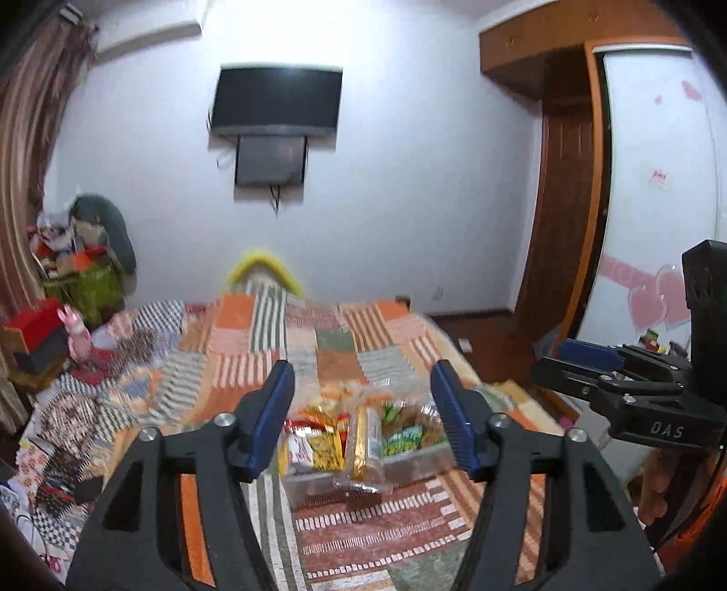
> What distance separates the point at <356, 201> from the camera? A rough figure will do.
1.6 m
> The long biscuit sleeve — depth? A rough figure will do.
0.3 m
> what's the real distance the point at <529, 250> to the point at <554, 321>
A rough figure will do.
0.7 m
